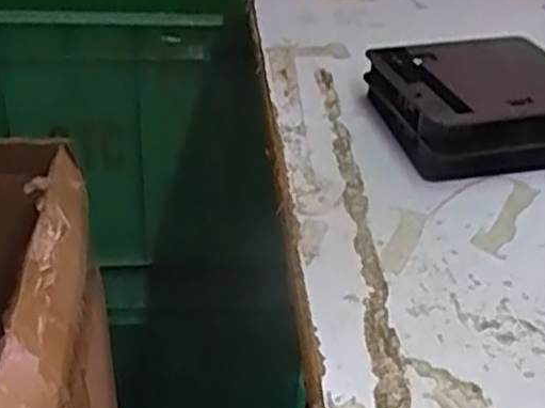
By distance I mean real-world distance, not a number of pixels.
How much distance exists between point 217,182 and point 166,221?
81 mm

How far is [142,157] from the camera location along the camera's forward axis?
0.88 metres

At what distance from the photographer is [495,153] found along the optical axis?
47.8cm

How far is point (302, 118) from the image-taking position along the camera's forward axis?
0.52 meters

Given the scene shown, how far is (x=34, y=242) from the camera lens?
2.065 feet

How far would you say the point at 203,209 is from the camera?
936mm

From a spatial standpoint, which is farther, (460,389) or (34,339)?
(34,339)

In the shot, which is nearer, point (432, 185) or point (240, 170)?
point (432, 185)

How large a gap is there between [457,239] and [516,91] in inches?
4.40

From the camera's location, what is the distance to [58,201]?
2.270ft

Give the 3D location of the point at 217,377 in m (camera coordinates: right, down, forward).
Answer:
(-0.074, 0.232, 1.060)

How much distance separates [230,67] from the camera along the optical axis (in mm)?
812

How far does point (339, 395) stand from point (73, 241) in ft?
1.28

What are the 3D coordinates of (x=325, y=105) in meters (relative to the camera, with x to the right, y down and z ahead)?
(0.037, -0.068, 0.537)

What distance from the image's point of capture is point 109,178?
0.90 meters

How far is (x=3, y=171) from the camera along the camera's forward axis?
76.3 centimetres

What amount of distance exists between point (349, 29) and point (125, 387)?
62.2 centimetres

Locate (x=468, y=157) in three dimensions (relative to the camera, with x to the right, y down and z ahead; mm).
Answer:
(120, -28, 475)

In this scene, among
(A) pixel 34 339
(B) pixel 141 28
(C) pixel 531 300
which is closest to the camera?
(C) pixel 531 300

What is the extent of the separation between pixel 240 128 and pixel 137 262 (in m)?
0.22

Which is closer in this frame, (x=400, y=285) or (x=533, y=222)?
(x=400, y=285)

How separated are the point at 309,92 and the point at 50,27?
31.7 centimetres

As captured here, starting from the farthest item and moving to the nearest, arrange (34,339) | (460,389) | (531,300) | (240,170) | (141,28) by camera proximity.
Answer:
(240,170) > (141,28) > (34,339) > (531,300) > (460,389)
